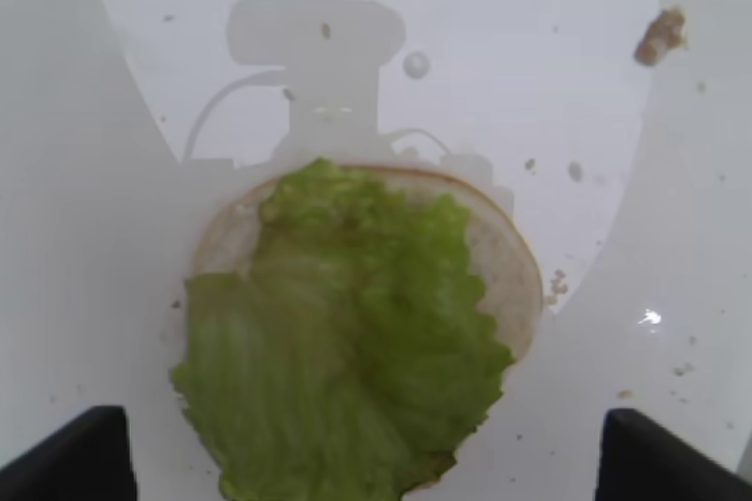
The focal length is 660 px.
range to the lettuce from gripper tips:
4.0 cm
